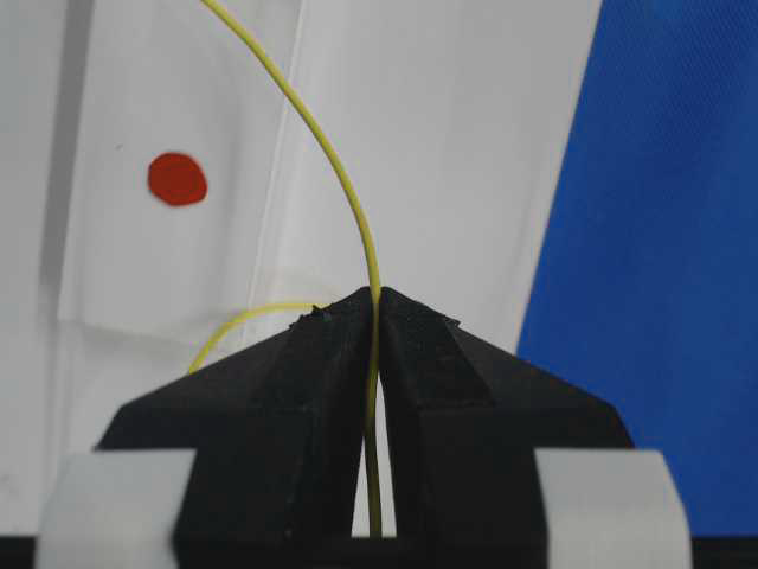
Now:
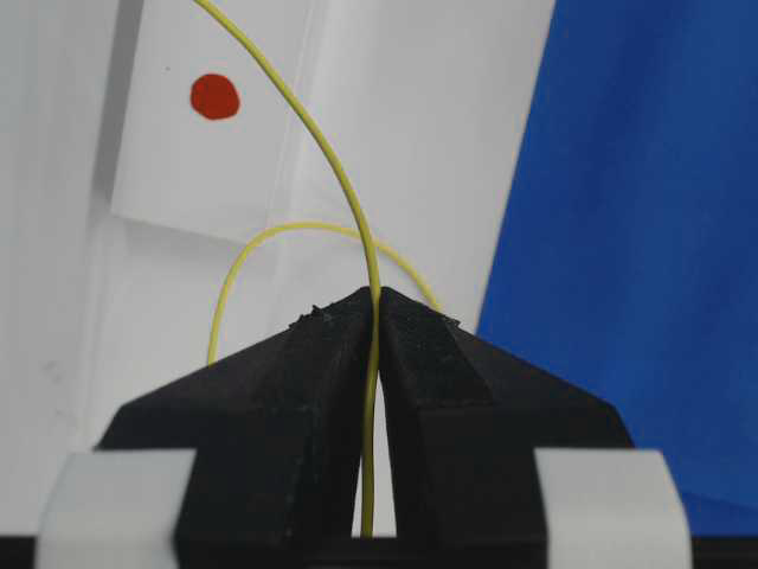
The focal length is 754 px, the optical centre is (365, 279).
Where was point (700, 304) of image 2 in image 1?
out of view
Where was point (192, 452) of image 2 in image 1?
on the gripper
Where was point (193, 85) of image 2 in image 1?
[151, 166]
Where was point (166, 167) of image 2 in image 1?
[122, 263]
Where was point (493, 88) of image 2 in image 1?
[515, 147]
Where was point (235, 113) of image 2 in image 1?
[201, 198]
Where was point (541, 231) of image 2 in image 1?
[573, 311]
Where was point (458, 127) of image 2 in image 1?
[474, 195]
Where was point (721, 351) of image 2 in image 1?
out of view
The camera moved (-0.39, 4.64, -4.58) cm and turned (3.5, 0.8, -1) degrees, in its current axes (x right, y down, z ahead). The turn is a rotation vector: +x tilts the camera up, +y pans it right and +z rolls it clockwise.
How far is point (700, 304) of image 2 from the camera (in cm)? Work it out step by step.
In image 1: out of view, so can't triangulate
Depth ≈ 30.8 cm
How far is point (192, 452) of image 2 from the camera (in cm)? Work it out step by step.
In image 1: it moves with the camera, so can't triangulate
Depth ≈ 7.0 cm
